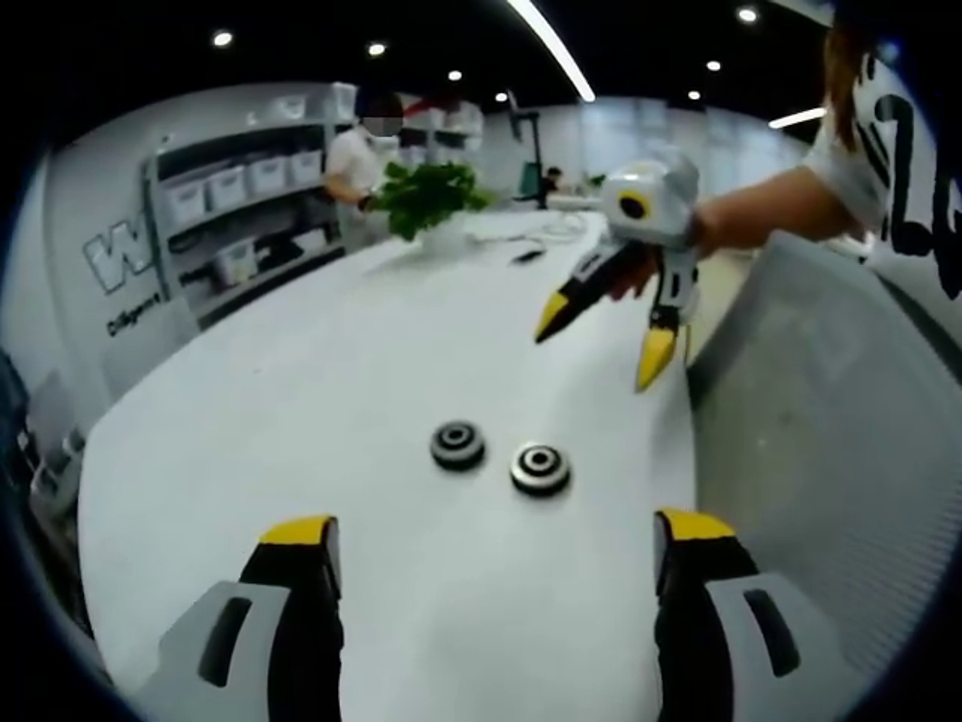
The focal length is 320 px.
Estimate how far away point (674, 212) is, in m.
0.193
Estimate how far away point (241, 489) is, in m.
0.222
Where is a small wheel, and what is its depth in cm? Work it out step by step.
Pixel: (456, 442)
Opposite edges: (430, 445), (484, 445)
Size in the image = 484 - 430 = 54 px
Real size ≈ 4.1 cm
Depth = focal length × real size / size in the image = 320 × 4.1 / 54 = 24.3 cm
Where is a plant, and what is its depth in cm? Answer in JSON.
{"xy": [423, 196], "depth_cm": 75.0}
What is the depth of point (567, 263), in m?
0.702
